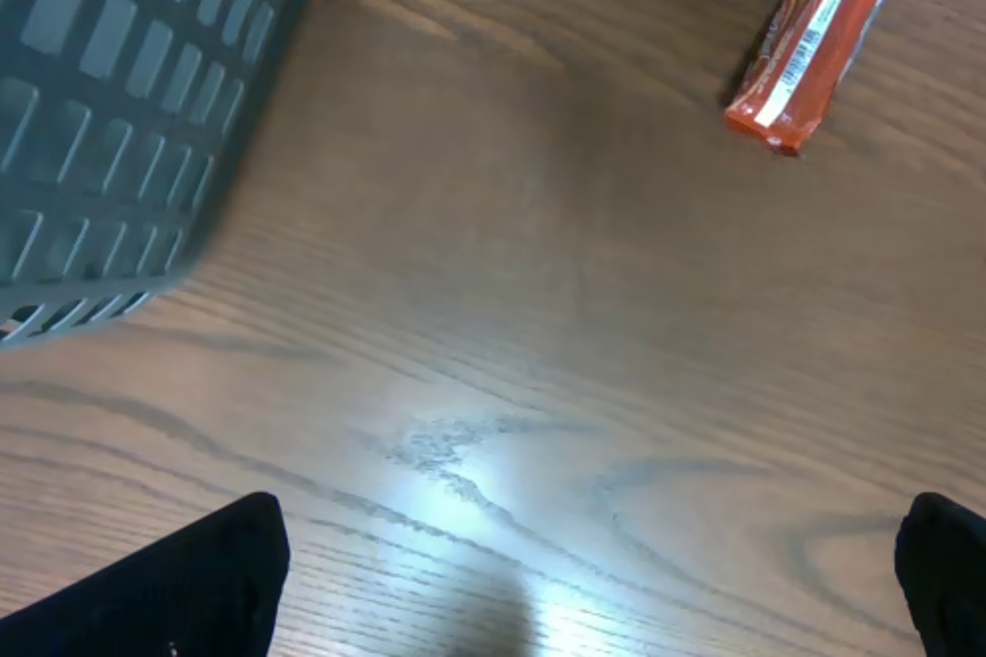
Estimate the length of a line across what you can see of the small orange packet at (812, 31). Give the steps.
Actual size ≈ 4.8 cm
Opposite edges: (775, 12), (854, 53)
Size in pixels = √((854 − 775)² + (53 − 12)²) = 89 px
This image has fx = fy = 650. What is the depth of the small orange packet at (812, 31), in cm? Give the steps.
Depth = focal length × actual size ÷ size in pixels = 650 × 4.8 ÷ 89 = 35.1 cm
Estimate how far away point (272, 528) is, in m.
0.094
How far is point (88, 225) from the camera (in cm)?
22.2
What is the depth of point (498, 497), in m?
0.351
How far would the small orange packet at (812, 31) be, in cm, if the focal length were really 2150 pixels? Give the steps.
Depth = focal length × actual size ÷ size in pixels = 2150 × 4.8 ÷ 89 = 116.0 cm
